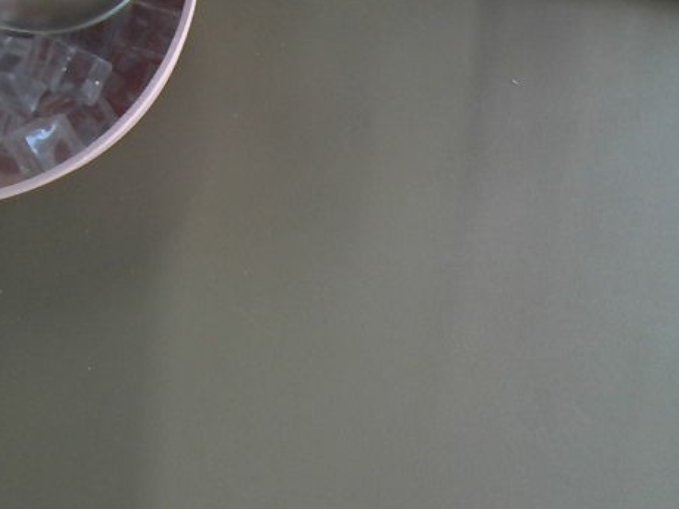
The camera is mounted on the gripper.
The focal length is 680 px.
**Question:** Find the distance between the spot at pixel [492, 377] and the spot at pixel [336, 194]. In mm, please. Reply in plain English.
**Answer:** The straight-line distance between the spot at pixel [492, 377] and the spot at pixel [336, 194] is 130 mm.

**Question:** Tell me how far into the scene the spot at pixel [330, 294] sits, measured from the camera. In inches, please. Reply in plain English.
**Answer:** The distance from the camera to the spot at pixel [330, 294] is 14.0 in.

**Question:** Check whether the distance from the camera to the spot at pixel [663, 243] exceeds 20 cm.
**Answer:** Yes

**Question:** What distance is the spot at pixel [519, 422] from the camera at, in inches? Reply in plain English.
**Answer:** The distance between the lens and the spot at pixel [519, 422] is 14.4 in.

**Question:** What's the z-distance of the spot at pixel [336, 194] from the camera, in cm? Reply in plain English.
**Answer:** From the lens, the spot at pixel [336, 194] is about 35.5 cm away.

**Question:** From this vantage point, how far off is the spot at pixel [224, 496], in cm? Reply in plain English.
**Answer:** The z-distance from the camera to the spot at pixel [224, 496] is 35.4 cm.

